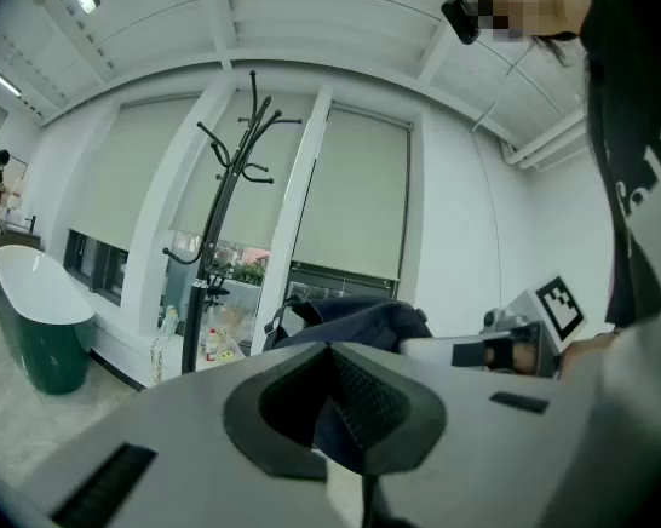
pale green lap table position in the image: no pale green lap table visible
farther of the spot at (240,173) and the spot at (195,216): the spot at (195,216)
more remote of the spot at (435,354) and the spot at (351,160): the spot at (351,160)
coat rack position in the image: (223,201)
